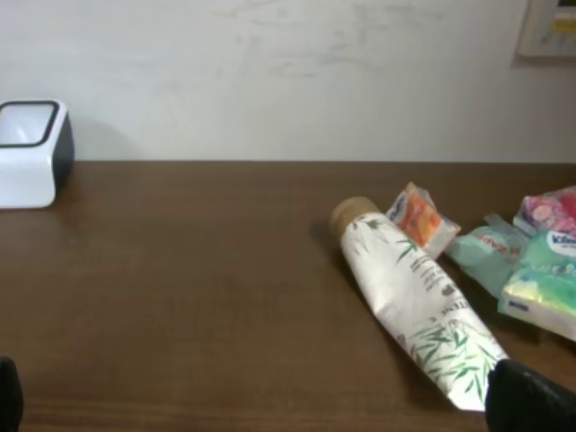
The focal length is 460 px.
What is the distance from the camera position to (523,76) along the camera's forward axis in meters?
0.61

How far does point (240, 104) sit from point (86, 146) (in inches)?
8.51

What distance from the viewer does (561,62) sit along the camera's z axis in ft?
1.98

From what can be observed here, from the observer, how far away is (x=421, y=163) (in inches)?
25.68

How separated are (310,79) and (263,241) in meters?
0.24

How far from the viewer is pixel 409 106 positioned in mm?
615

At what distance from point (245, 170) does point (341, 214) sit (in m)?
0.22

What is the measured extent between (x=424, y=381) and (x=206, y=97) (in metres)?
0.42

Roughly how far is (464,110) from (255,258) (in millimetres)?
370

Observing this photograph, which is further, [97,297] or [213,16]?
[213,16]

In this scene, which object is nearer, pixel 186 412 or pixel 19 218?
pixel 186 412

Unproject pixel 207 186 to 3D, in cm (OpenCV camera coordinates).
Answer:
(-9.9, -3.6, 55.8)

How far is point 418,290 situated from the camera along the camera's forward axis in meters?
0.35

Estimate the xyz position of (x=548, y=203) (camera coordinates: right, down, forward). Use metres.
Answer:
(0.228, -0.011, 0.427)

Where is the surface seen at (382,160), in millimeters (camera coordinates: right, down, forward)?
(129, -77, 651)

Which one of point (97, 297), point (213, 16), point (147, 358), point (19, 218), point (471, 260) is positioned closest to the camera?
point (147, 358)

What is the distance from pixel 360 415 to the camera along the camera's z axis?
28.9 centimetres

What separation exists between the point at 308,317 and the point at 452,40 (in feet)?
1.33

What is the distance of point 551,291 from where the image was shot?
0.33 m

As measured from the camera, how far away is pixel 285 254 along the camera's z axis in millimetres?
439

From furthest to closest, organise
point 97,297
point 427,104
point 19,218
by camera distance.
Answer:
point 427,104, point 19,218, point 97,297

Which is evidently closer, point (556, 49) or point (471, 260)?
point (471, 260)

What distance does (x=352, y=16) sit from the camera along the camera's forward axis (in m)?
0.55
